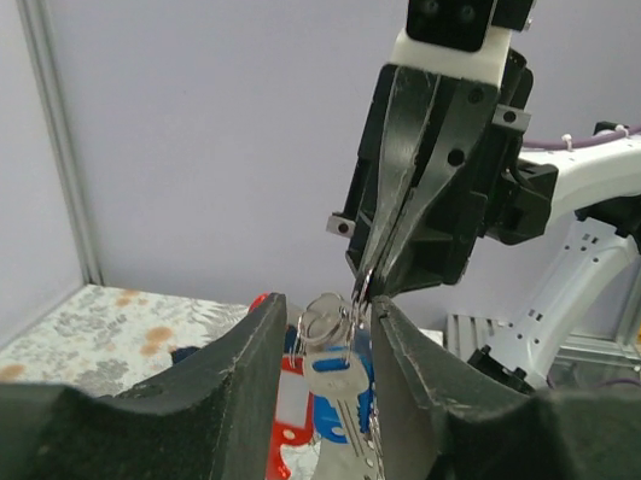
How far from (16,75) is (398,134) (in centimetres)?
81.5

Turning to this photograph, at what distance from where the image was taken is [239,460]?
0.261 ft

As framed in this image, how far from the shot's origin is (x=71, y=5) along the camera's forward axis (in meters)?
0.781

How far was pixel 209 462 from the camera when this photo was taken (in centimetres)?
6.1

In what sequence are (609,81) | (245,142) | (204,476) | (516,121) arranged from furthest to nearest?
(245,142), (609,81), (516,121), (204,476)

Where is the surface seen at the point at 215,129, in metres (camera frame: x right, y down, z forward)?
(-0.181, -0.190, 0.817)

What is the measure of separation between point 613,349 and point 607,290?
0.102 metres

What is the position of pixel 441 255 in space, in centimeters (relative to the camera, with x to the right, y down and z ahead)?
(6.1, 0.8, 23.4)

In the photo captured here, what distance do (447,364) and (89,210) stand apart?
985 mm

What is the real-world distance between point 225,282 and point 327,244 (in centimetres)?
23.2

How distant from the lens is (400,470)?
3.24 inches

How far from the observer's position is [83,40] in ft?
2.630

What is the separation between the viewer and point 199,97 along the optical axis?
2.620 feet

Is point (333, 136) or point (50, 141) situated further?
point (50, 141)

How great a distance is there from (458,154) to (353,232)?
72 mm

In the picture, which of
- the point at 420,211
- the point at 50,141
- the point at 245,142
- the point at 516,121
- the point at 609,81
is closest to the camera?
the point at 420,211

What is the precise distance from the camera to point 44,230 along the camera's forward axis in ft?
2.866

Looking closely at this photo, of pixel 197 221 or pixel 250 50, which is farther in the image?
pixel 197 221

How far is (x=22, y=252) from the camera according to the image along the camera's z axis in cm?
82.9

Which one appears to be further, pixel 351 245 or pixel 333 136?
pixel 333 136

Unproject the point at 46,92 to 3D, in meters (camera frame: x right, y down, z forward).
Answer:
(-0.482, -0.260, 0.835)

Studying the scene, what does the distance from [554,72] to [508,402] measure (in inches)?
28.75

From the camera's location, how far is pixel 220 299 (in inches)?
37.82
